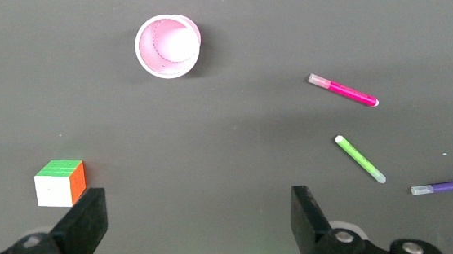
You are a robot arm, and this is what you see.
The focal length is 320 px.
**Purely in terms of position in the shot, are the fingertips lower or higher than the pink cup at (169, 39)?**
Lower

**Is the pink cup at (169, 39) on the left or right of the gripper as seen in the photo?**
Left

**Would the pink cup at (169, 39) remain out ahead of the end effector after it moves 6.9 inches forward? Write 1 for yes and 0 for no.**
1

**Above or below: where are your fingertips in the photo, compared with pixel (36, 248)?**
Above

